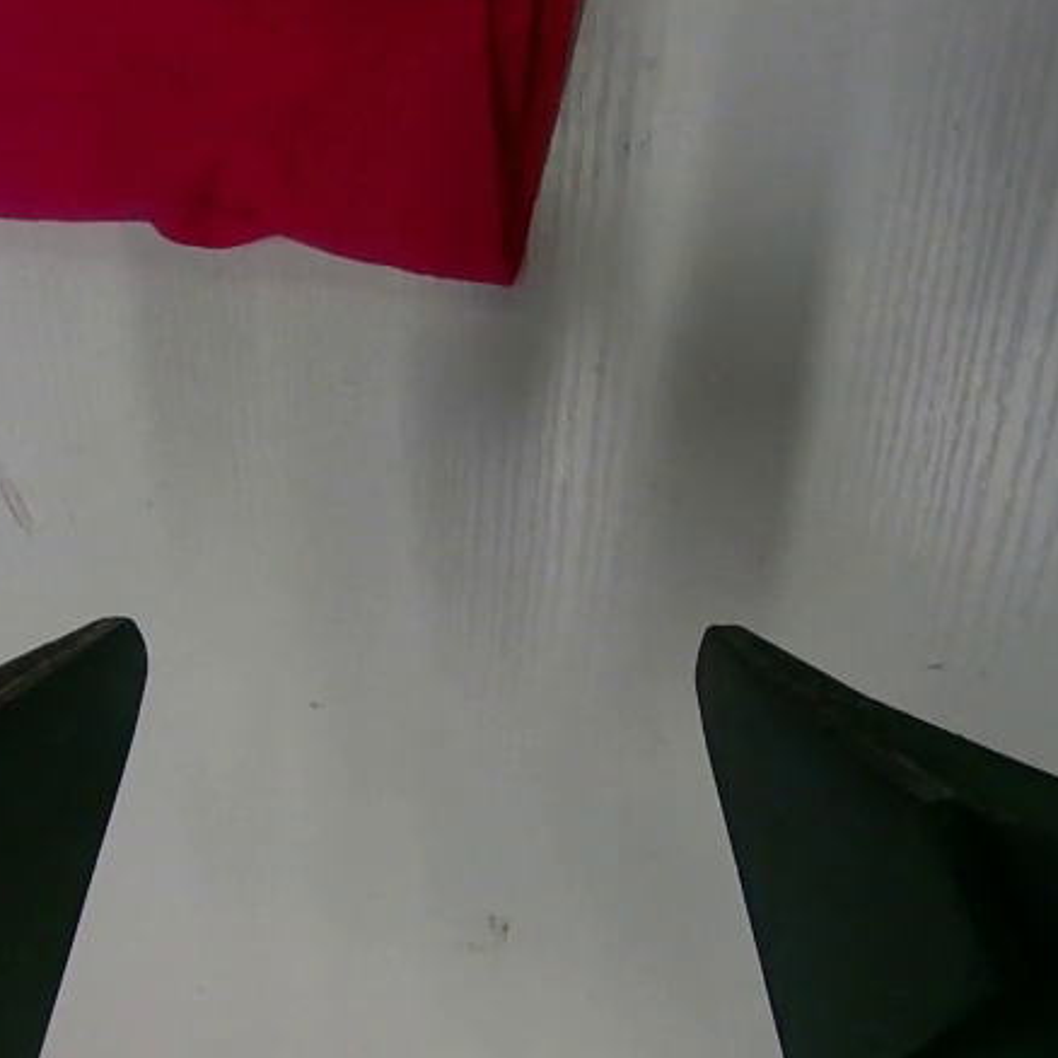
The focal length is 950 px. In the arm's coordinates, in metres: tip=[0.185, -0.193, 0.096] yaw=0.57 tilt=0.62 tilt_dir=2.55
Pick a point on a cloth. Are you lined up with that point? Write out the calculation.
Cloth: at (349, 95)
Where the gripper would land if lowered straight down: (528, 497)
Error right in the picture ~ -0.037 m
Error up in the picture ~ 0.088 m
Picture right, in the arm's axes = (cos(yaw), sin(yaw)) = (cos(0.57), sin(0.57)) = (0.842, 0.540)
Picture up, in the arm's axes = (-sin(yaw), cos(yaw)) = (-0.540, 0.842)
Move = error right * picture right + error up * picture up = -0.037 * (0.842, 0.540) + 0.088 * (-0.540, 0.842) = (-0.079, 0.054) m
Goal = tip + move = (0.185, -0.193) + (-0.079, 0.054) = (0.106, -0.139) m
Length of the move = sqrt((-0.079)**2 + 0.054**2) = 0.096 m
Lined up (within 0.02 m)? 0.096 >= 0.02, so no
